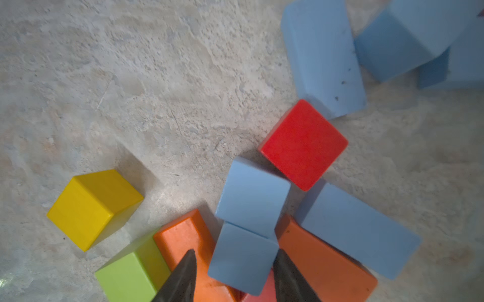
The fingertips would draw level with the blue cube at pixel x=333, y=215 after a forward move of 15 mm.
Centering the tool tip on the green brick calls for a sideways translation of 61 mm to the left.
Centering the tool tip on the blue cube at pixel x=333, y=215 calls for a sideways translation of 59 mm to the right.
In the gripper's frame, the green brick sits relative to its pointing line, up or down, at 14 mm down.
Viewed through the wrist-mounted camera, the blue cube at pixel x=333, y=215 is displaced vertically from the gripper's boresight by 14 mm up.
